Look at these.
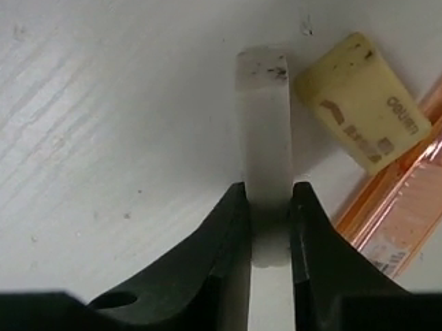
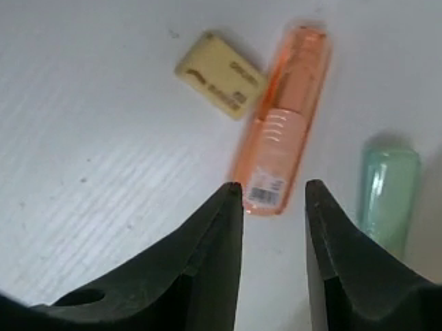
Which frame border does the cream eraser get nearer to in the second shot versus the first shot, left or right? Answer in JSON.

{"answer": "left"}

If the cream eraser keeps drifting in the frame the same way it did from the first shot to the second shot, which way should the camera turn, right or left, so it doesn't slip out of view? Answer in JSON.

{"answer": "left"}

